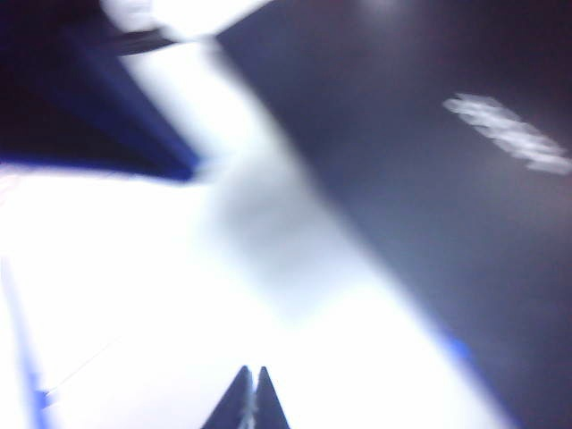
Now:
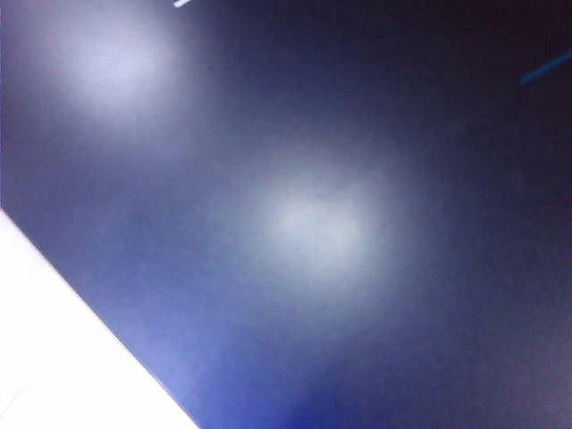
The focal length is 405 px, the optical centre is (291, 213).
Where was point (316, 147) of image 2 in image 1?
out of view
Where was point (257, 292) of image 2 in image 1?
out of view
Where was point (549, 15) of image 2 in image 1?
out of view
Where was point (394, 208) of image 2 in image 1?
out of view
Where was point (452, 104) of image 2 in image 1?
out of view
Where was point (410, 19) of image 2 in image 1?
out of view
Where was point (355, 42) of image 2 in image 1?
out of view
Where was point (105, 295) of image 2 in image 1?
[455, 300]
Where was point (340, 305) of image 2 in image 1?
out of view
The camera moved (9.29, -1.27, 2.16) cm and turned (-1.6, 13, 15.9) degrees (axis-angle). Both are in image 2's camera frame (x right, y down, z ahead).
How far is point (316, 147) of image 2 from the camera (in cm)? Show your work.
Match in image 1: out of view, so can't triangulate
Estimated depth: about 14.4 cm
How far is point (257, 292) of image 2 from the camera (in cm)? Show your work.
Match in image 1: out of view, so can't triangulate
Estimated depth: about 12.6 cm
